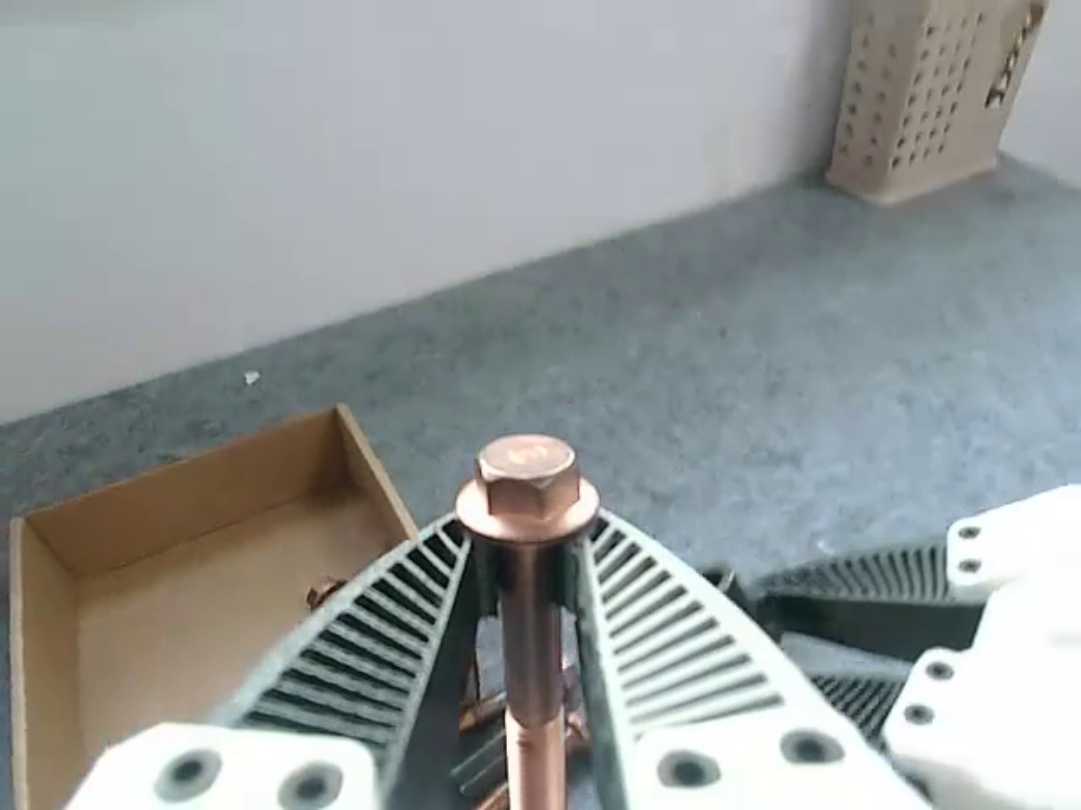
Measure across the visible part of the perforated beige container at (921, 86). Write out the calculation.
Real size ~ 14.1 cm
Edges: (842, 84), (1010, 109)
Size in pixels = sqrt((1010 - 842)**2 + (109 - 84)**2) = 170 px
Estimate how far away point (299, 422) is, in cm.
37.2
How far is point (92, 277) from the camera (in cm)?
43.0
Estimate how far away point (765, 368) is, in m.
0.470
